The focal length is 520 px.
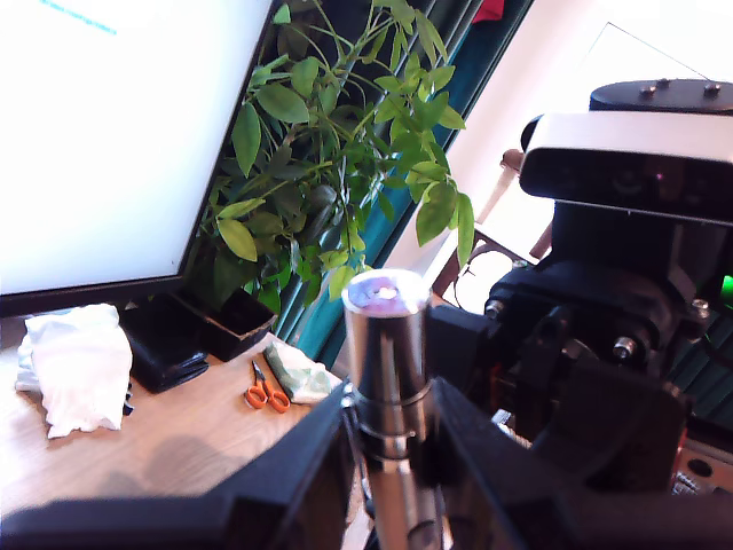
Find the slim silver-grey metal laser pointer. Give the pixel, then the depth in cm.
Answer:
[387,345], 9.1 cm

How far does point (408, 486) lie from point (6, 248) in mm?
323

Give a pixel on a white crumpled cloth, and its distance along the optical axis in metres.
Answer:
[75,366], 0.448 metres

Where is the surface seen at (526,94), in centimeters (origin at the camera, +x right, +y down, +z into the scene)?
(63.8, -83.3, 226.4)

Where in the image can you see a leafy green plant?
[345,183]

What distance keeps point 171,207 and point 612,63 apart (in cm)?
230.5

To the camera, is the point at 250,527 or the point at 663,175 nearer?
the point at 250,527

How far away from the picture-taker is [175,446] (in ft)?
1.580

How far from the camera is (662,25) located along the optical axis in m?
2.152

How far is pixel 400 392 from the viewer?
0.096 meters

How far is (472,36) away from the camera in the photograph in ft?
6.716

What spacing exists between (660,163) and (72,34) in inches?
12.00

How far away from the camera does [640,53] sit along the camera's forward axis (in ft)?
7.220

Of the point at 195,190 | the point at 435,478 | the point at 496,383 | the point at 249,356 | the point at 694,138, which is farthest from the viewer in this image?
the point at 249,356

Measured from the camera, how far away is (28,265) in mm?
337

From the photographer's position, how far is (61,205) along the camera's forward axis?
1.103 feet

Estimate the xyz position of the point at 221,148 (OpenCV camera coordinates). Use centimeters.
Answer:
(-13.5, -11.7, 44.3)

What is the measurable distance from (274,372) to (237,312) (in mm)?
98

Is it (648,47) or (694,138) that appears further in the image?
(648,47)

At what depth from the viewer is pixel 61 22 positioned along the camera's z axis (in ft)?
0.921
